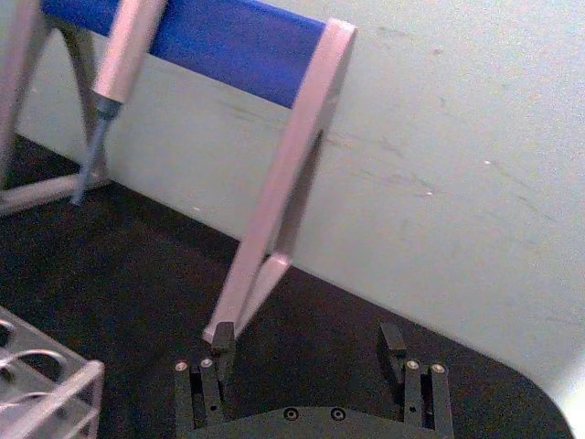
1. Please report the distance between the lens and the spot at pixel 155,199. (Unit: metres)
It's roughly 0.511m from the lens.
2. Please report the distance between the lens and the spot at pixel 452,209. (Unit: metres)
It's roughly 0.389m from the lens.
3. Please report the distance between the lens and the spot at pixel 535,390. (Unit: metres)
It's roughly 0.397m from the lens.
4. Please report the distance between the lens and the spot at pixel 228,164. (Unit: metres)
It's roughly 0.457m from the lens.
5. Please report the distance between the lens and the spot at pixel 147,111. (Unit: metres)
It's roughly 0.469m from the lens.
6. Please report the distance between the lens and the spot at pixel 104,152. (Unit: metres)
It's roughly 0.475m from the lens.
